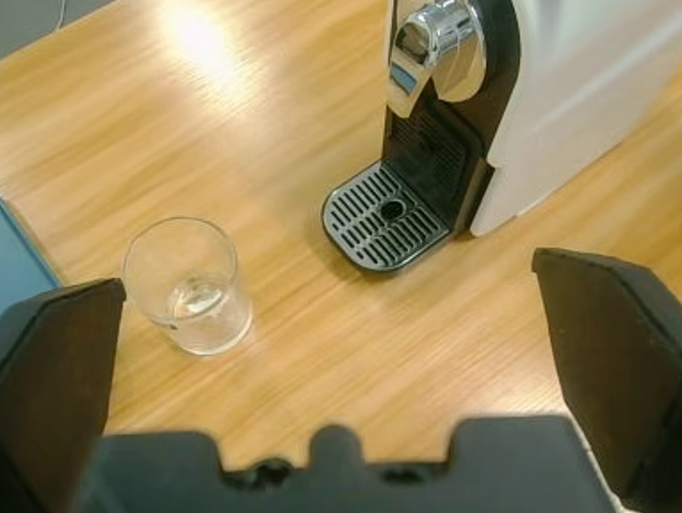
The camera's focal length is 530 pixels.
Prompt: Of the two, the spot at 89,8 and the spot at 417,146, which is closest to the camera?
Response: the spot at 417,146

